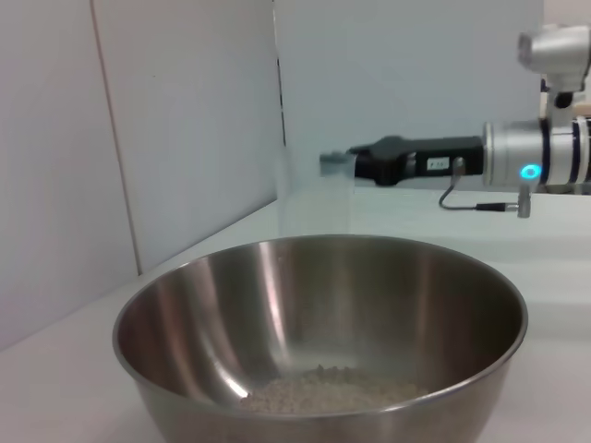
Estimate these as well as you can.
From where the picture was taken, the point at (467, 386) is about 220 millimetres away.
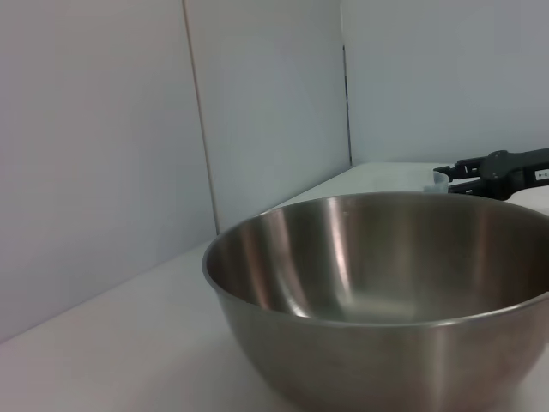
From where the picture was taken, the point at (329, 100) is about 856 millimetres away.
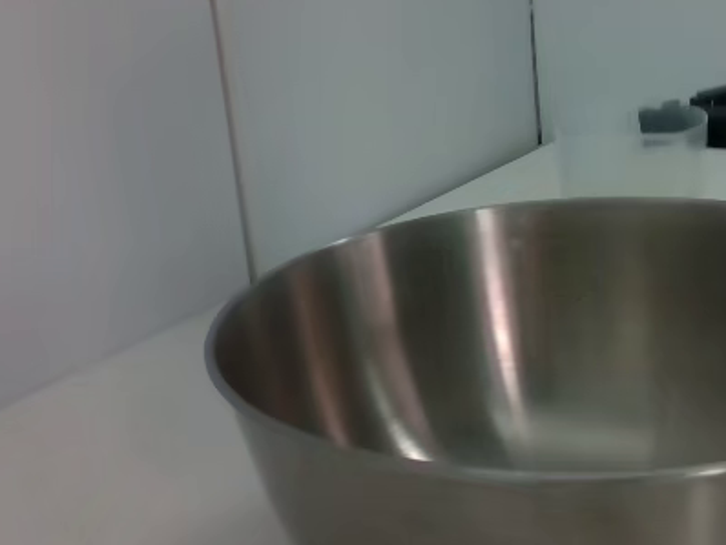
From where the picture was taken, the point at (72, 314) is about 550 millimetres away.
